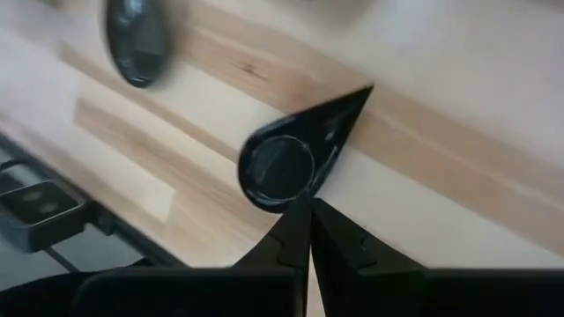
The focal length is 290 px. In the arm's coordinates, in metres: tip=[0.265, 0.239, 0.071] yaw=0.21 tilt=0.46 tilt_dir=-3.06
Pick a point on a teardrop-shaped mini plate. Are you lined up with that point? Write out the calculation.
Teardrop-shaped mini plate: pixel (291, 151)
Spot straight below the gripper: (349, 163)
Error right in the image ≈ -0.027 m
Error up in the image ≈ 0.009 m
Image right, in the arm's axes = (cos(yaw), sin(yaw)) = (cos(0.21), sin(0.21)) = (0.978, 0.208)
Image up, in the arm's axes = (-sin(yaw), cos(yaw)) = (-0.208, 0.978)
Move = error right × image right + error up × image up = -0.027 × (0.978, 0.208) + 0.009 × (-0.208, 0.978) = (-0.028, 0.003) m
Target = tip + move = (0.265, 0.239) + (-0.028, 0.003) = (0.237, 0.242) m
Length of the move = √((-0.028)² + 0.003²) = 0.028 m
Lined up (within 0.02 m)? 0.028 ≥ 0.02, so no
